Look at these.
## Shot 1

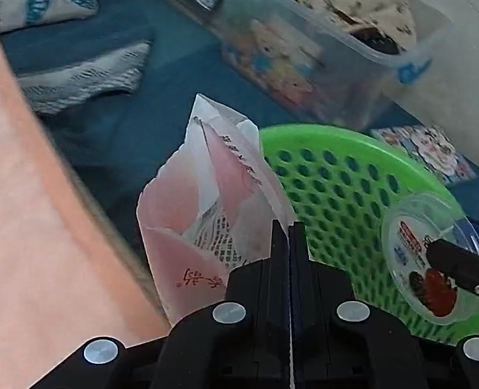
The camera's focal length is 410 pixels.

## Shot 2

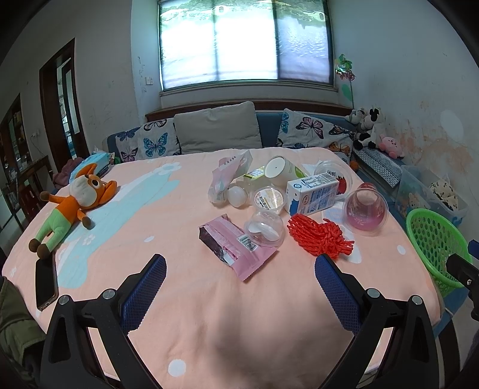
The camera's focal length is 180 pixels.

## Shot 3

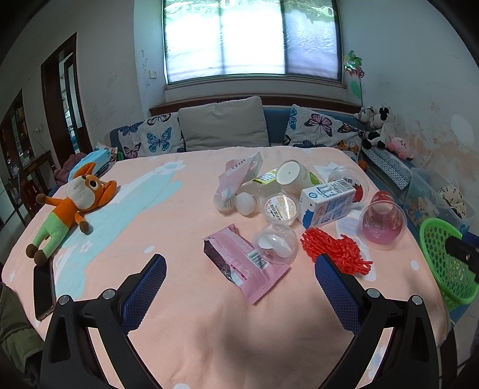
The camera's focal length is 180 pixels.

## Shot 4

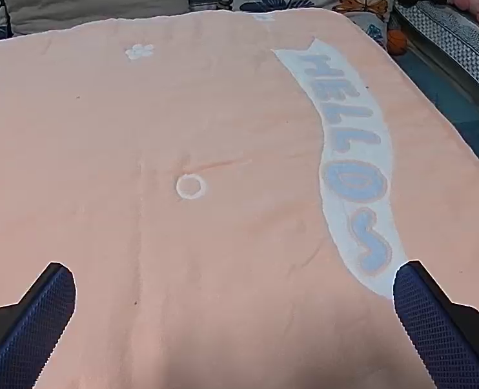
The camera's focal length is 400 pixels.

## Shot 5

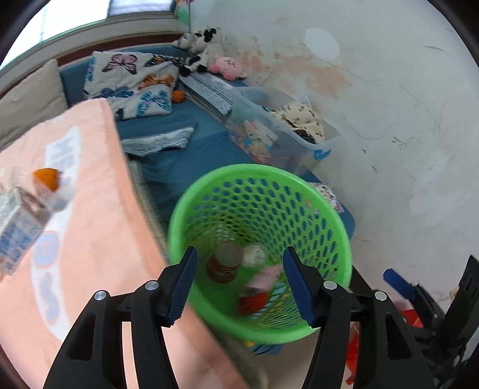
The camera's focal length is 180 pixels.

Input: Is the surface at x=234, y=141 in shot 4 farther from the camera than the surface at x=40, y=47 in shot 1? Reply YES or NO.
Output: NO
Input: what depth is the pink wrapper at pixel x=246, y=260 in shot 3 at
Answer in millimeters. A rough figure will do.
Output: roughly 235 millimetres
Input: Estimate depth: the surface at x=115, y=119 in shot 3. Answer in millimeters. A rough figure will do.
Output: roughly 1328 millimetres
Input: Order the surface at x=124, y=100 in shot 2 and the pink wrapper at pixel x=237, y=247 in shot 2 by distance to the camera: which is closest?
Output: the pink wrapper at pixel x=237, y=247 in shot 2
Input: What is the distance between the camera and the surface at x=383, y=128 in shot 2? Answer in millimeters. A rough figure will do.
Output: roughly 993 millimetres
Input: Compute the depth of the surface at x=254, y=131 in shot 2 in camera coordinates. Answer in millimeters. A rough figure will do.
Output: roughly 1225 millimetres
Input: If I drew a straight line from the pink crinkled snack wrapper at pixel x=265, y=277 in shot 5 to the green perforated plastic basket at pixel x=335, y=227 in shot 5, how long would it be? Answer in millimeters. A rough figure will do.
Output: roughly 158 millimetres
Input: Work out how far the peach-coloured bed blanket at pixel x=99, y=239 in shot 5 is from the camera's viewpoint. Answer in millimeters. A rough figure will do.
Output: roughly 169 millimetres
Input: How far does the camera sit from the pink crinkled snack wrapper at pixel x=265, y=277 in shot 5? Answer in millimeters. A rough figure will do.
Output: roughly 329 millimetres
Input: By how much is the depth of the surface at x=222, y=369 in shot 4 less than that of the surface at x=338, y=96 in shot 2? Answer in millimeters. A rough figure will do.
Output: 1453 millimetres
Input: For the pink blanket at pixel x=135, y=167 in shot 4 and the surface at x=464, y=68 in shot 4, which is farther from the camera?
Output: the surface at x=464, y=68 in shot 4
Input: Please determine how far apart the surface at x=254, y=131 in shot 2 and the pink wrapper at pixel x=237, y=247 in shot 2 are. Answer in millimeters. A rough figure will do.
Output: roughly 1128 millimetres
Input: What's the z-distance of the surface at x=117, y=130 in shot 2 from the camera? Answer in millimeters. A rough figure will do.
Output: roughly 1396 millimetres
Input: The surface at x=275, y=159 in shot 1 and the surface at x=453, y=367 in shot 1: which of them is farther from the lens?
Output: the surface at x=275, y=159 in shot 1
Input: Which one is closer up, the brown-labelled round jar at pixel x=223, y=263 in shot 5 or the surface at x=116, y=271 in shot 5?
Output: the surface at x=116, y=271 in shot 5
